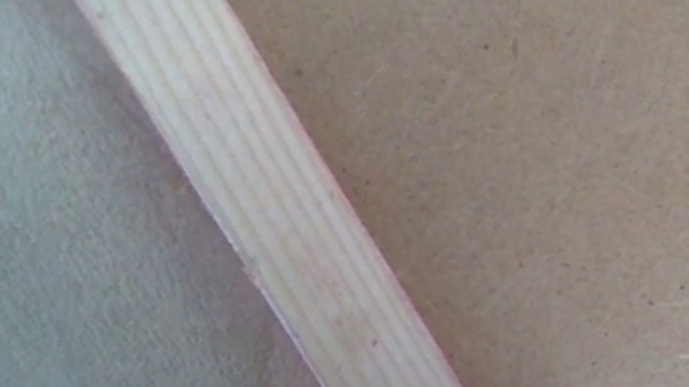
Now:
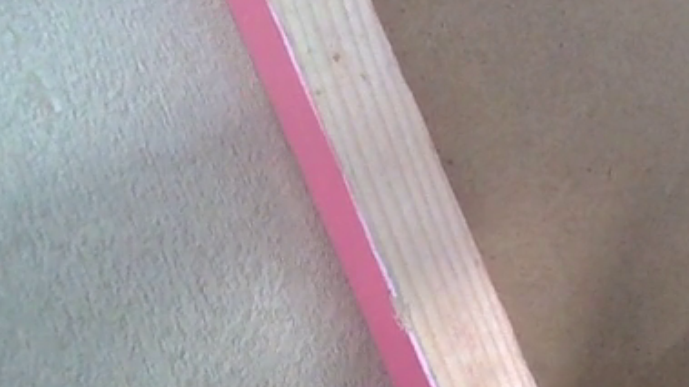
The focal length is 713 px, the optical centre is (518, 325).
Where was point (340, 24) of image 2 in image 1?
moved
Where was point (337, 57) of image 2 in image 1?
moved
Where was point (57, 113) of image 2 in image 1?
out of view
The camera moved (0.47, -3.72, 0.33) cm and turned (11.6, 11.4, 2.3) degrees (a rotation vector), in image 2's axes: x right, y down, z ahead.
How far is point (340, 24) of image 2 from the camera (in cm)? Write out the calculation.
In image 1: it moved, so can't triangulate
Estimated depth ≈ 9.4 cm
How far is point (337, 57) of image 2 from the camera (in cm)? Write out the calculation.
In image 1: it moved, so can't triangulate
Estimated depth ≈ 9.3 cm
